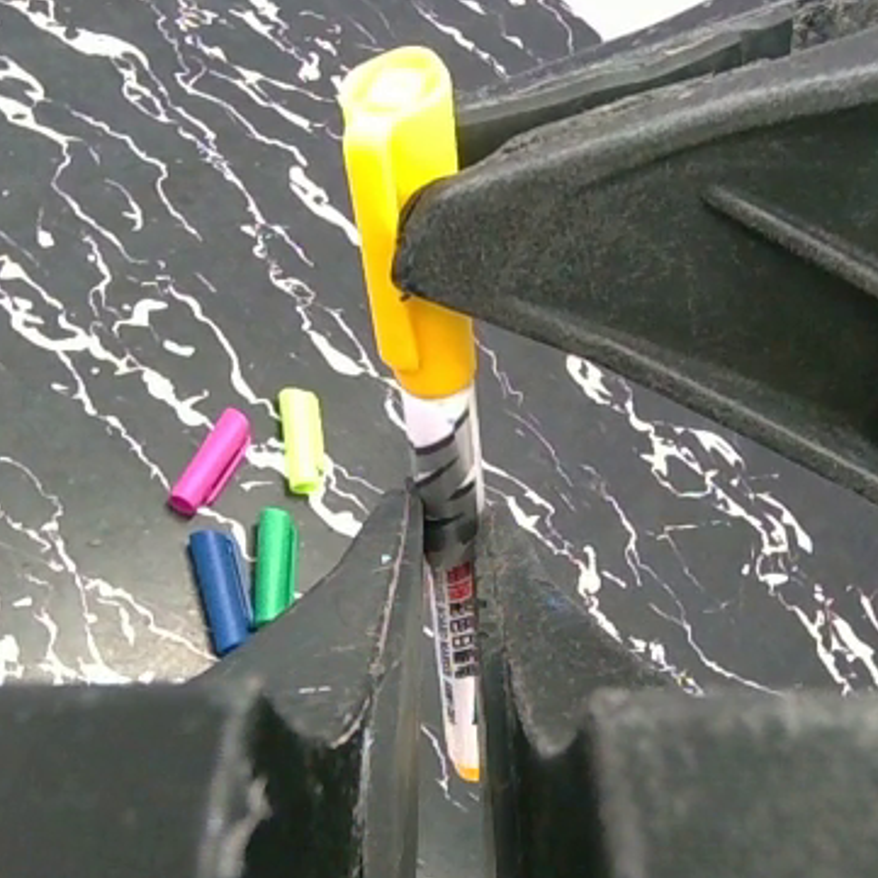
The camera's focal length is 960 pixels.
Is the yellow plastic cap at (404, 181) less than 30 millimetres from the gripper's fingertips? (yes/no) no
